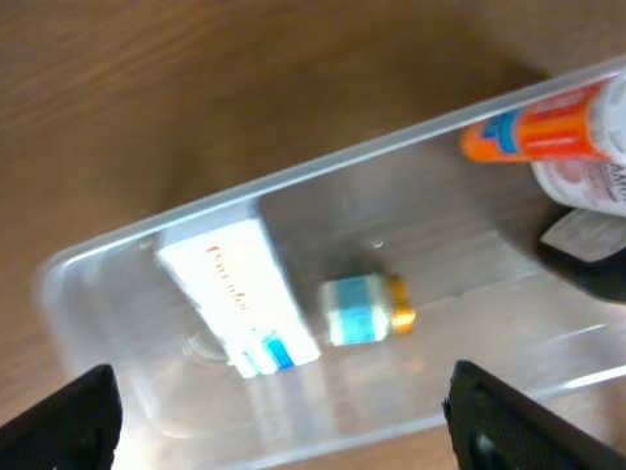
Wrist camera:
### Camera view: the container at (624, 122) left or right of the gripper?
Right for the container at (624, 122).

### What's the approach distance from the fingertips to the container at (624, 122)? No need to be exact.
6 cm.

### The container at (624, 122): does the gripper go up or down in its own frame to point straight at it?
Shift up.

